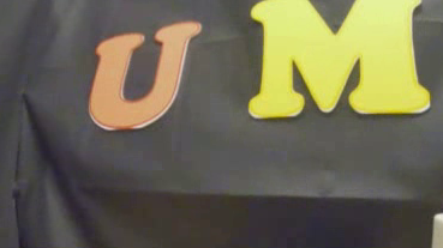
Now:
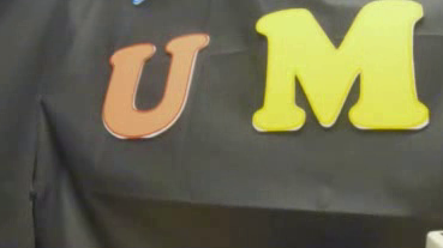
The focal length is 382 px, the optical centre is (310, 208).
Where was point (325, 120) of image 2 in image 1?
[325, 105]
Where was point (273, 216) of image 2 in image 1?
[273, 204]
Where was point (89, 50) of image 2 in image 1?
[74, 42]
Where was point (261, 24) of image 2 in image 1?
[255, 11]
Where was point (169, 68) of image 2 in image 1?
[160, 57]
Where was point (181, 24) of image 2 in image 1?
[171, 13]
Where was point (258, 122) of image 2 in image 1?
[255, 109]
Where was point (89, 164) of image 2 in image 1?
[75, 158]
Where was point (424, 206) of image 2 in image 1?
[428, 189]
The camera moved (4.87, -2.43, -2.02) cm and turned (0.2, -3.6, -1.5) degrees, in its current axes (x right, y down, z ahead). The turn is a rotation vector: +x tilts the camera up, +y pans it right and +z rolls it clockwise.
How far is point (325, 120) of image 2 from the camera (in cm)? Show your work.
Same point in image 1: (325, 105)
Lens distortion: too large to triangulate
Estimated depth ≈ 72.0 cm
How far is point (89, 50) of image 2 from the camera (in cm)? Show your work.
Same point in image 1: (74, 42)
Lens distortion: too large to triangulate
Estimated depth ≈ 90.9 cm
